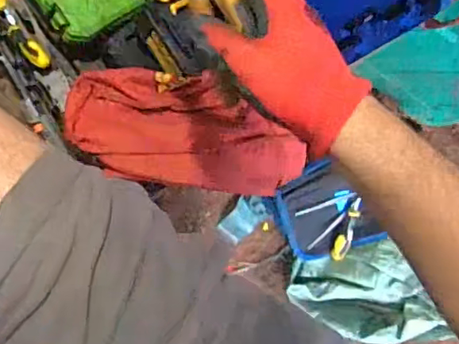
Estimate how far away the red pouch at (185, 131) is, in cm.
66.6
